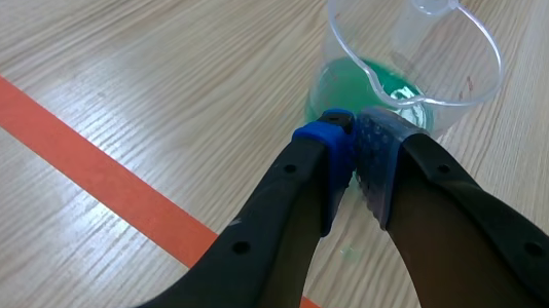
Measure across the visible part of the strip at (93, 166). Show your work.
Actual size: about 2.0 cm
Opposite edges: (80, 186), (104, 152)
Size in the image = sqrt((104 - 80)^2 + (186 - 152)^2) = 42 px
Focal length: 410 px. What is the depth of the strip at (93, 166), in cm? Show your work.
Depth = focal length * actual size / size in the image = 410 * 2.0 / 42 = 19.5 cm
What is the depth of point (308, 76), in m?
0.281
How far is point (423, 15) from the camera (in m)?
0.239
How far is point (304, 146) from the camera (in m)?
0.104
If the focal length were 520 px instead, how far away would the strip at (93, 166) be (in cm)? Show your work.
Depth = focal length * actual size / size in the image = 520 * 2.0 / 42 = 24.8 cm
